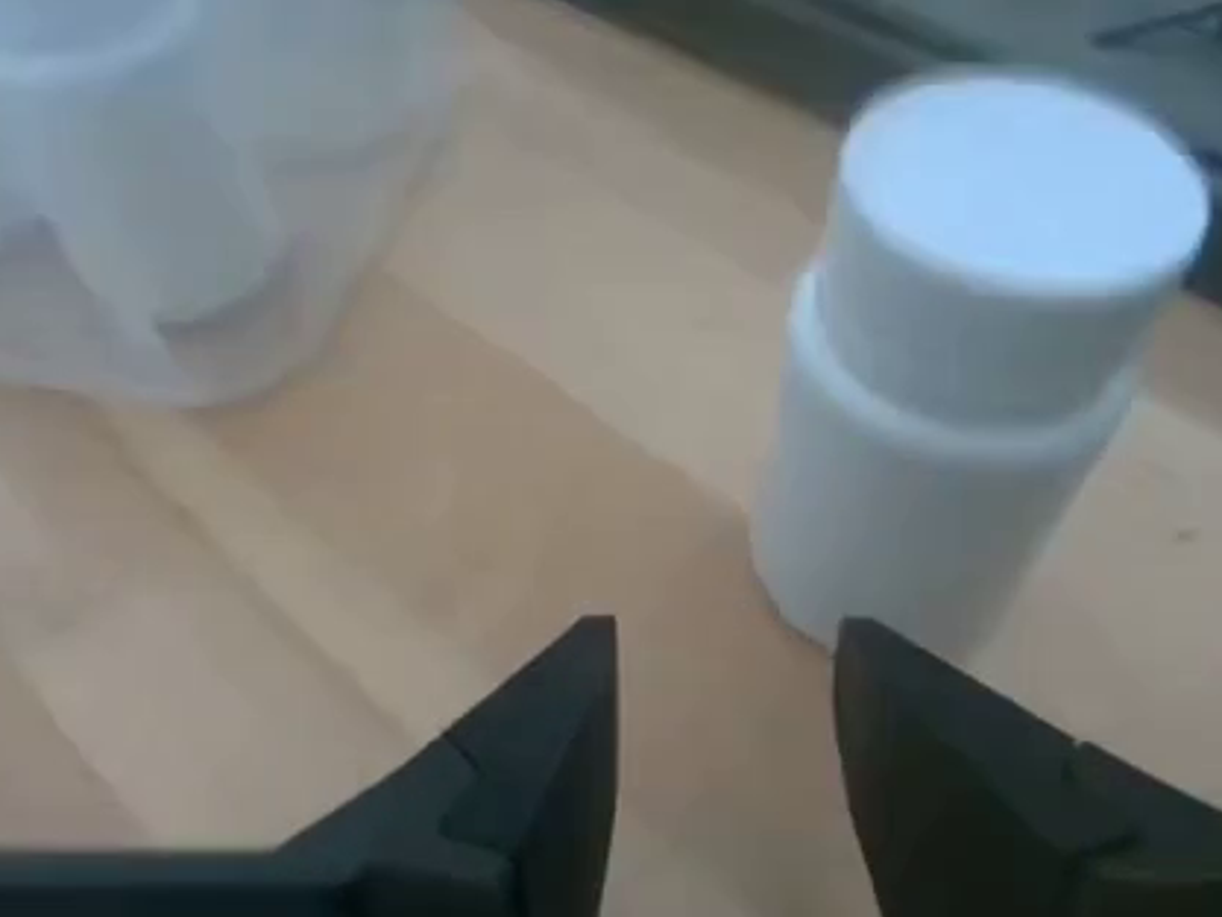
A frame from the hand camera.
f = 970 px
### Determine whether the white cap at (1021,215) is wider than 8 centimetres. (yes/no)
No

